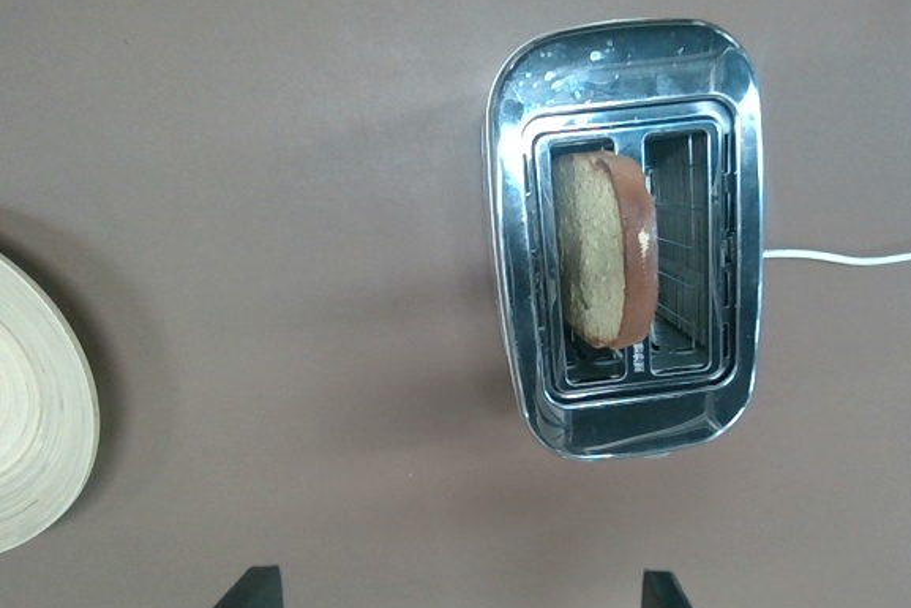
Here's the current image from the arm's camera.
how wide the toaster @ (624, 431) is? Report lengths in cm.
Around 15.5 centimetres
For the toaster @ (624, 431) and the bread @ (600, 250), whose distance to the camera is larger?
The toaster
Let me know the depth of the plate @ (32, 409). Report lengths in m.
Around 0.521 metres
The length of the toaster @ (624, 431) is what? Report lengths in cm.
Around 24.6 centimetres
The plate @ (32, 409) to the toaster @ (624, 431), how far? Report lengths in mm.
Around 503 millimetres
